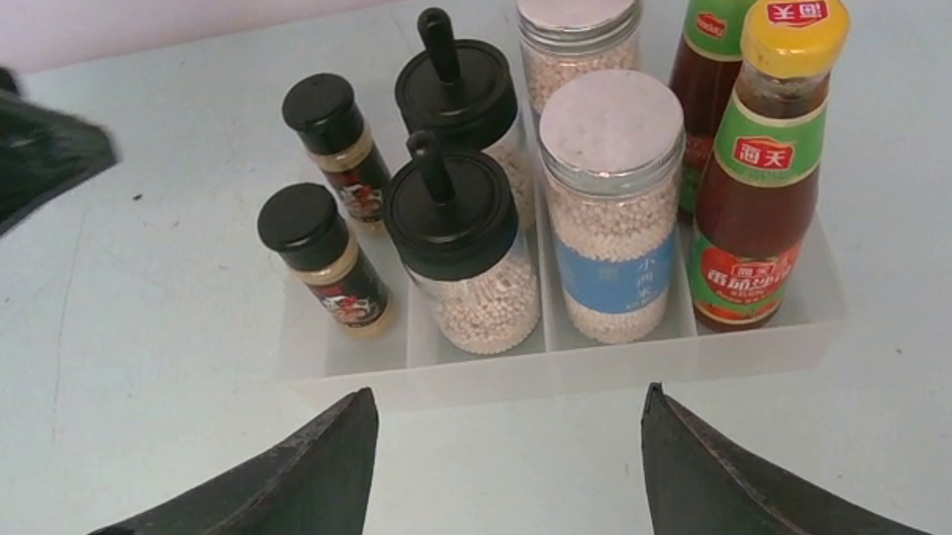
Roughly how far is the black-lidded jar at x=306, y=234 from the small jar at x=612, y=120 in the actual scene? Use a full sentence.
Answer: The real-world distance between the black-lidded jar at x=306, y=234 and the small jar at x=612, y=120 is approximately 15.4 centimeters.
I'd like to know the width of the black-lidded jar at x=306, y=234. Use a full sentence.
Answer: The breadth of the black-lidded jar at x=306, y=234 is about 3.5 centimeters.
So how far away from us is the small jar at x=612, y=120 in this picture? Use a full sentence.
Answer: The camera is separated from the small jar at x=612, y=120 by 26.7 centimeters.
